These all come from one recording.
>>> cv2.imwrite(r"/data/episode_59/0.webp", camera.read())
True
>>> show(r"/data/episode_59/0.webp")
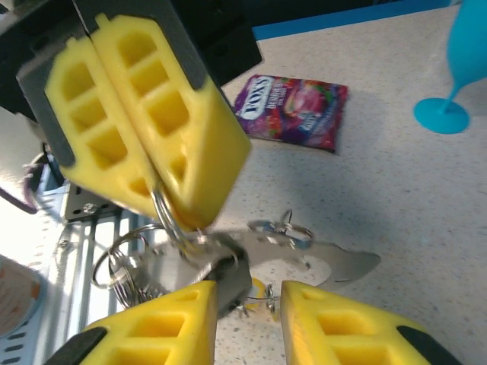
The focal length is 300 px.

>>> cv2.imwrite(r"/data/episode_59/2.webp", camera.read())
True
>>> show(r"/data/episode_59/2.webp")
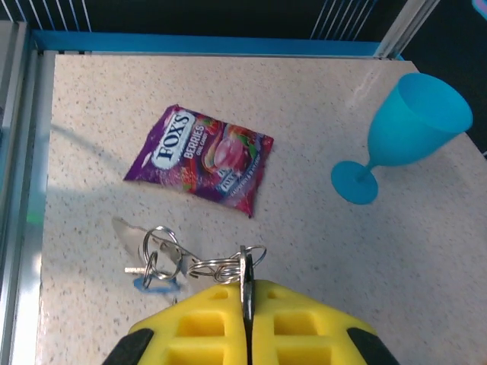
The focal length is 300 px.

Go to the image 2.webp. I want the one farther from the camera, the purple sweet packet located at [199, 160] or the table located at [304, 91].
Probably the table.
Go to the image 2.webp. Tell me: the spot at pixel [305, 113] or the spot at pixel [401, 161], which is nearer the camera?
The closer one is the spot at pixel [401, 161].
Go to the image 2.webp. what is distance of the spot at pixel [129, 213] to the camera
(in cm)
Approximately 34.9 centimeters.
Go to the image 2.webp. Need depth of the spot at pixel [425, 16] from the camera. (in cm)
62.0 centimeters.
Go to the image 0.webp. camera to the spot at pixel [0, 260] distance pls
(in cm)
I'd estimate 27.8 centimeters.
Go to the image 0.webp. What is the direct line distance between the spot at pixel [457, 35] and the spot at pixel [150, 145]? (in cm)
It comes to 39.1 centimeters.
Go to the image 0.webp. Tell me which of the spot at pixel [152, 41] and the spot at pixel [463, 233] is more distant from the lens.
It would be the spot at pixel [463, 233].
